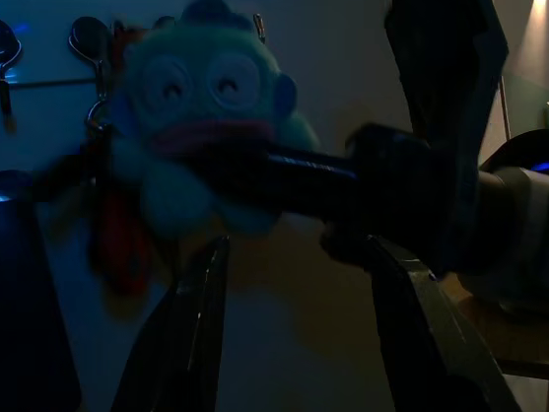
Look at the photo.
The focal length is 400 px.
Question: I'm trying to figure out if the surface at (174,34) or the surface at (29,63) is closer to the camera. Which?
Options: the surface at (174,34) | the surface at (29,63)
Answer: the surface at (174,34)

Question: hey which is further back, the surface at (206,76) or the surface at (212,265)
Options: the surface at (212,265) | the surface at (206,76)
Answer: the surface at (206,76)

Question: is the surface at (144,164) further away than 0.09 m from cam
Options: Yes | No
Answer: Yes

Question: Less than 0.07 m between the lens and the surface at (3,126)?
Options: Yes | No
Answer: No

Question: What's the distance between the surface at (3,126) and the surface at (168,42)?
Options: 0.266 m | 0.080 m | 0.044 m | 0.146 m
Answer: 0.080 m

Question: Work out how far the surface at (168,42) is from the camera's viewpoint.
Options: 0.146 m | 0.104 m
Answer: 0.146 m

